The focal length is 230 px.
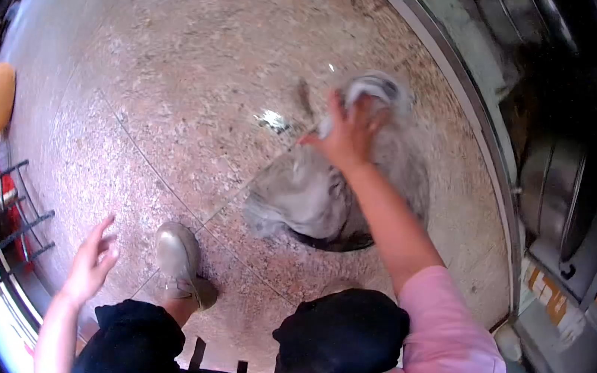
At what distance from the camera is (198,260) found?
481mm

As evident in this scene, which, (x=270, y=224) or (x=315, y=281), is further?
(x=315, y=281)

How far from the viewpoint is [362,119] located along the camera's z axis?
1.201 ft

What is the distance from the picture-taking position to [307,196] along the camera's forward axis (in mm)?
418

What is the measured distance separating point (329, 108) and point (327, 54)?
101 millimetres

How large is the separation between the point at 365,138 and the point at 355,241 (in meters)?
0.217

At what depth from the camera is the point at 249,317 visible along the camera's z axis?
550 millimetres

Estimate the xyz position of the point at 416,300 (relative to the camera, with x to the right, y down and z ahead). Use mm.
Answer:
(137, 134, 217)

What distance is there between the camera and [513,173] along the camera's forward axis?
1.111ft

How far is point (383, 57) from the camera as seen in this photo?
35.0 centimetres

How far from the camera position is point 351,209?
42.9 centimetres

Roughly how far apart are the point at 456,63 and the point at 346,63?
0.208 meters

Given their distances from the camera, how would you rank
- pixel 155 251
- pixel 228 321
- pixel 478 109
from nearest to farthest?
1. pixel 478 109
2. pixel 155 251
3. pixel 228 321

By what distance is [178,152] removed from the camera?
1.344 ft

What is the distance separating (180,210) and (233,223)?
0.414ft

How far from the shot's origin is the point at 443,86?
1.187 feet

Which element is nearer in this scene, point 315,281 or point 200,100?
point 200,100

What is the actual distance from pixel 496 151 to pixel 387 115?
26.1 cm

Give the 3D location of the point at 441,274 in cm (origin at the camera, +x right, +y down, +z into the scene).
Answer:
(17.9, 11.2, 23.1)

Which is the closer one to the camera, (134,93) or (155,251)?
(134,93)

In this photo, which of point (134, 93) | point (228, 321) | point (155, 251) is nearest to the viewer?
point (134, 93)

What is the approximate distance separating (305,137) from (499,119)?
0.402 metres

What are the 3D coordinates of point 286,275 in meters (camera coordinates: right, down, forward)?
(-0.027, 0.204, 0.496)
